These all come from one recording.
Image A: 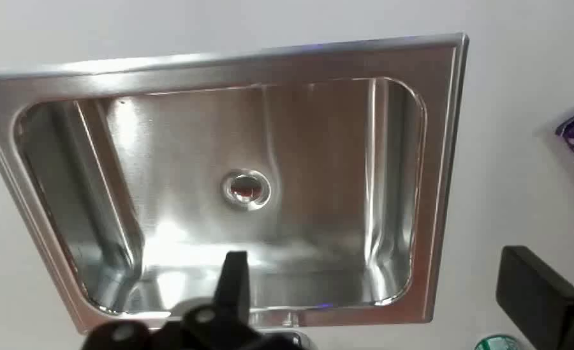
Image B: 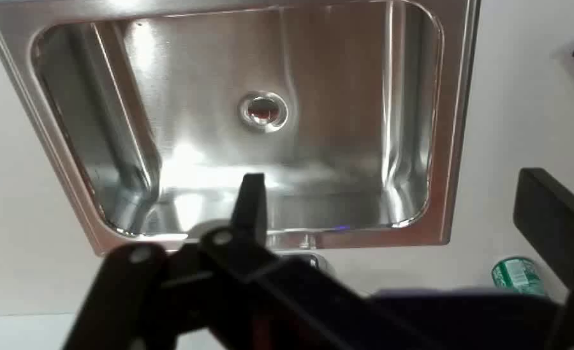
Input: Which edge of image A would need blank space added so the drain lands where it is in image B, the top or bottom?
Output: Bottom.
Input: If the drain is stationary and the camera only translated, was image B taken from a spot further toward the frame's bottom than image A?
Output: Yes.
